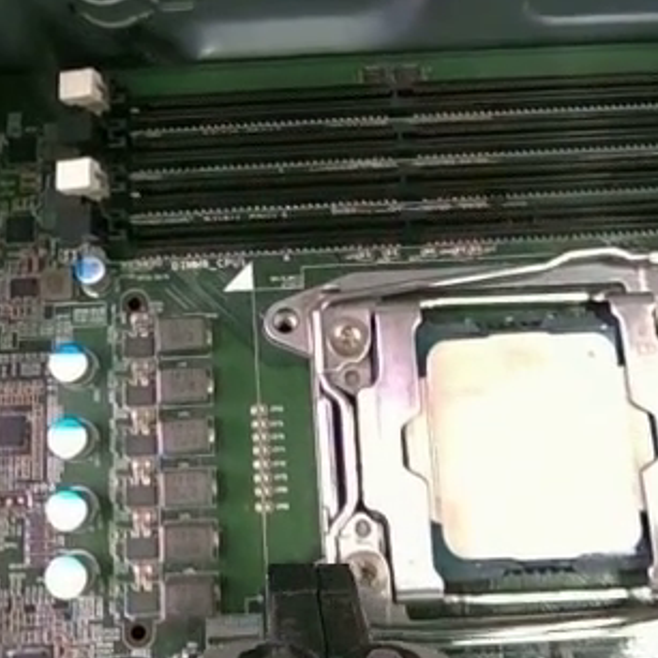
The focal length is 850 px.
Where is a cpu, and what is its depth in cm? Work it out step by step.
Location: (534, 438)
Edges: (539, 331), (539, 560)
Size in the image = 560 - 331 = 229 px
Real size ≈ 4.4 cm
Depth = focal length * real size / size in the image = 850 * 4.4 / 229 = 16.3 cm
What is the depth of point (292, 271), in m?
0.184
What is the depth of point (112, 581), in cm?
16.8
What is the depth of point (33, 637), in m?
0.166
